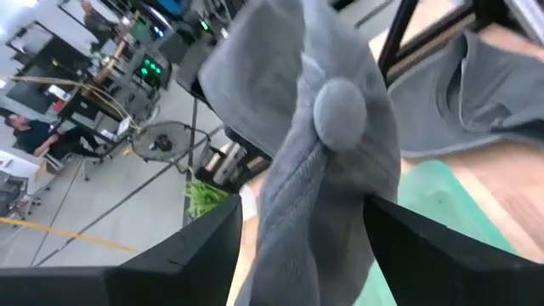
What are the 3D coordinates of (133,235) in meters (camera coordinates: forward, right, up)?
(2.724, -1.398, -0.787)

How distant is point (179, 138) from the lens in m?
2.587

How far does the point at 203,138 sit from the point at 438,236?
2.912m

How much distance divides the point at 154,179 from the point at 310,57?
129.89 inches

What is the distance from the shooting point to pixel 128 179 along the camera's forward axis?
3.559 m

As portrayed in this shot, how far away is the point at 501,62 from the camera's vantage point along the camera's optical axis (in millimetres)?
409

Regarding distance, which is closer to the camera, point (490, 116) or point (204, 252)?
point (204, 252)

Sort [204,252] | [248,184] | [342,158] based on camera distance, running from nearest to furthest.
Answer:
[204,252] < [342,158] < [248,184]

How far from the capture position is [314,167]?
0.086m

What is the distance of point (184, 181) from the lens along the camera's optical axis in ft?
8.751

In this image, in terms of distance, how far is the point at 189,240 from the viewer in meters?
0.070

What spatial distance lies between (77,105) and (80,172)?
4.415ft

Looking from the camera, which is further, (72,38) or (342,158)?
(72,38)

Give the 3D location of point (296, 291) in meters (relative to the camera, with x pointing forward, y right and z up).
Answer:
(0.088, 0.007, -0.043)

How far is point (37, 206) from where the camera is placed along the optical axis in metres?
5.046

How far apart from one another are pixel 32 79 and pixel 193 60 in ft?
15.714

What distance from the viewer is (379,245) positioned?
9.2cm

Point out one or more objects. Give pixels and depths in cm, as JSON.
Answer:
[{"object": "top button", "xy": [341, 107], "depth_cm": 8.3}]
